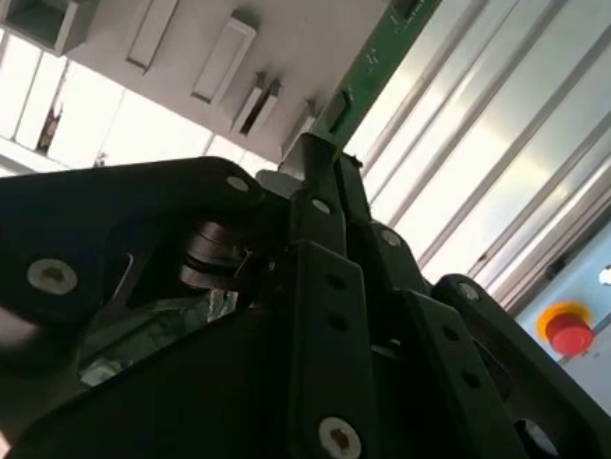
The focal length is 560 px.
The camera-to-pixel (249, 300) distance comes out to 4.6 inches.
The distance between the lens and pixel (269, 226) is 4.7 inches.
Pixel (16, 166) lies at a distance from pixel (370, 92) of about 12.0 inches.
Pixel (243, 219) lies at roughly 4.5 inches from the camera.
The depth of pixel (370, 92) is 6.7 inches.
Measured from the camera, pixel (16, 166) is 14.8 inches away.
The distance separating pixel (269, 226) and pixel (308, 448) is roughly 2.5 inches.
